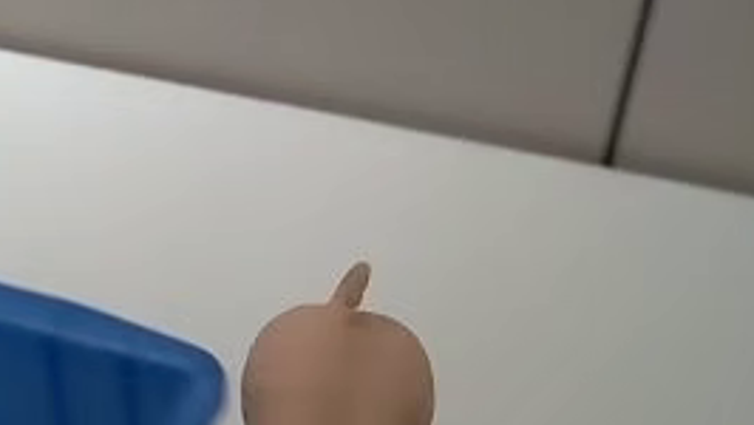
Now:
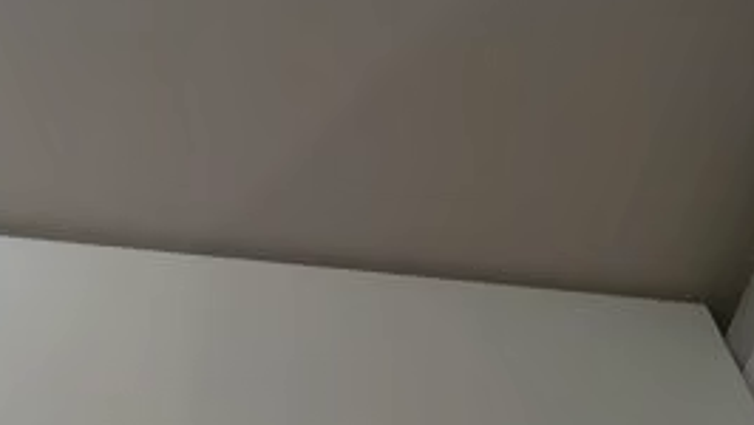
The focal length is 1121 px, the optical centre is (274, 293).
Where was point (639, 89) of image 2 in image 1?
out of view
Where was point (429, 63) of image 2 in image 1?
out of view
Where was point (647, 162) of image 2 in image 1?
out of view
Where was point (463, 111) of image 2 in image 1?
out of view
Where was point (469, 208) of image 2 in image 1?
out of view
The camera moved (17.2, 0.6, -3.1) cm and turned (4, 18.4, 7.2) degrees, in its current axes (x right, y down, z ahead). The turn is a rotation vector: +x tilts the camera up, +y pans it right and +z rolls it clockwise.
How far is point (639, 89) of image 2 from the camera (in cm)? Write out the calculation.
In image 1: out of view, so can't triangulate
Depth ≈ 49.8 cm
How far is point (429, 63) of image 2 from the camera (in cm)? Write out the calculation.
In image 1: out of view, so can't triangulate
Depth ≈ 49.5 cm
